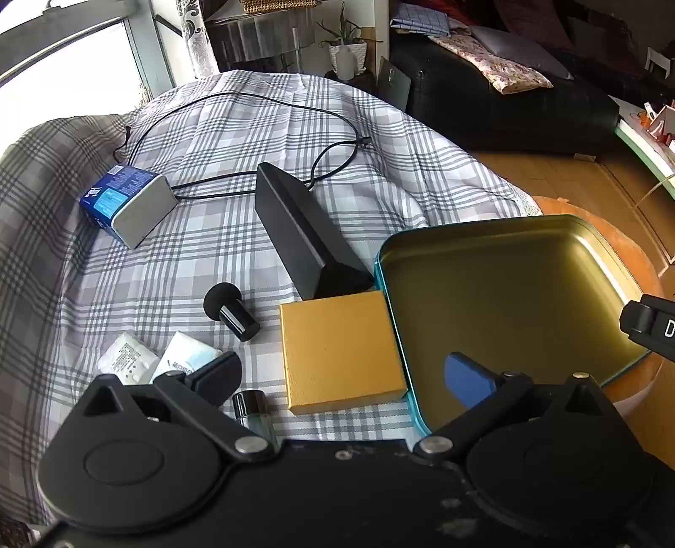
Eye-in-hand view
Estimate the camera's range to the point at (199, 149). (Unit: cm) 47.3 cm
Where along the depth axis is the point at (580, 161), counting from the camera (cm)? 109.5 cm
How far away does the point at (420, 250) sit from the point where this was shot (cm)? 32.0 cm
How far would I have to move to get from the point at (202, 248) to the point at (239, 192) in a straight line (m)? 0.091 m
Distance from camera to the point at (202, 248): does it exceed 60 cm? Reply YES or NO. NO
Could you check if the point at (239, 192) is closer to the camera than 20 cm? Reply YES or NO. NO
